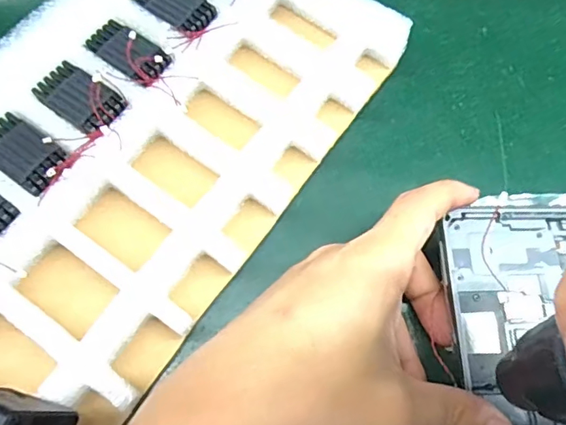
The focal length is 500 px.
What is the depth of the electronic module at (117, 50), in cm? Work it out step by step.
Edges: (96, 30), (161, 74)
True span ~ 3.8 cm
Span in the image = sqrt((161 - 96)**2 + (74 - 30)**2) = 78 px
Depth = focal length * true span / span in the image = 500 * 3.8 / 78 = 24.4 cm
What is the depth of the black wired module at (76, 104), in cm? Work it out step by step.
Edges: (46, 76), (111, 122)
True span ~ 3.7 cm
Span in the image = sqrt((111 - 46)**2 + (122 - 76)**2) = 80 px
Depth = focal length * true span / span in the image = 500 * 3.7 / 80 = 23.1 cm
